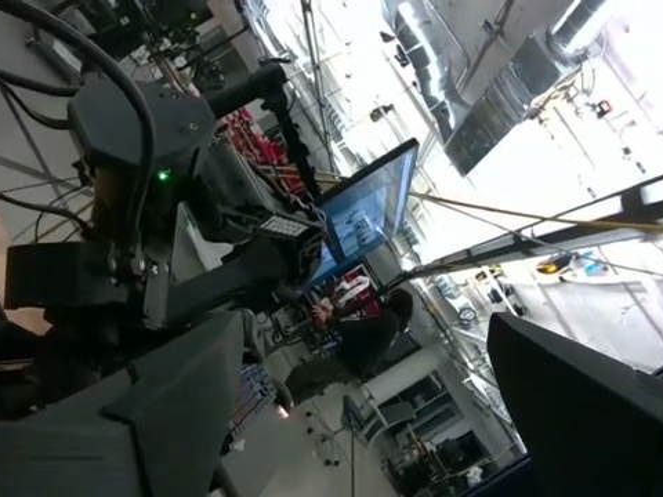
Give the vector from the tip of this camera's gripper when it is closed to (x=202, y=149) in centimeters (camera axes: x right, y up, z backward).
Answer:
(-8.8, 8.0, -16.2)

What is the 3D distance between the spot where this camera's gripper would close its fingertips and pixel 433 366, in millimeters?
4723

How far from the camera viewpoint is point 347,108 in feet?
14.54

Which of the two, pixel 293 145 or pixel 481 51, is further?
pixel 481 51

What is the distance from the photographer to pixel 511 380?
3.70 inches

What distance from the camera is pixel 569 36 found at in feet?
6.81

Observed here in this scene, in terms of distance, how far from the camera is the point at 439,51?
139.78 inches

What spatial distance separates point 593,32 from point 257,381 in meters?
2.11

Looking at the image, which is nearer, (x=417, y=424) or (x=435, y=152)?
(x=435, y=152)

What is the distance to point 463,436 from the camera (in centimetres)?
440.2

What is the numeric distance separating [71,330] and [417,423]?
4731mm

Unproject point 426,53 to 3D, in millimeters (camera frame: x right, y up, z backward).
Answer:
(744, 1542, -3537)

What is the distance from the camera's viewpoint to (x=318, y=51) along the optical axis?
4417 millimetres

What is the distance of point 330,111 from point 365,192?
3.82m

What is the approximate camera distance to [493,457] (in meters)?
4.31

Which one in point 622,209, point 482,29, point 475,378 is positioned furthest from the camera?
point 475,378

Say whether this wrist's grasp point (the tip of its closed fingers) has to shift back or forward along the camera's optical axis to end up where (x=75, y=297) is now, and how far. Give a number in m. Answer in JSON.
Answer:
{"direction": "forward", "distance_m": 0.103}

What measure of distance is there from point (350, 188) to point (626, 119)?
7.141 feet

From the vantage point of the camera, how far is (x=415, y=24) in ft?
11.53

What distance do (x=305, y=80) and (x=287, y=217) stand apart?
448.8 centimetres

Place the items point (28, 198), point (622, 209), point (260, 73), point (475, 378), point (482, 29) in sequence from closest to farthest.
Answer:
1. point (260, 73)
2. point (622, 209)
3. point (28, 198)
4. point (482, 29)
5. point (475, 378)

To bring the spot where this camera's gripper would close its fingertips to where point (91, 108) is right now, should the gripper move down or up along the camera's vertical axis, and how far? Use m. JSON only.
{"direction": "up", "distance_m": 0.094}

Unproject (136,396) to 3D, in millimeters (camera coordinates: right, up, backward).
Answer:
(-28, -21, -64)

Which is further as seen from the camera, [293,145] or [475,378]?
[475,378]

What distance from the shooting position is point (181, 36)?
4058 millimetres

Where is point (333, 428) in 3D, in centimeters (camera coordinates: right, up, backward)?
(1.9, -190.7, -470.7)

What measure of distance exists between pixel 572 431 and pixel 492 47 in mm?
3497
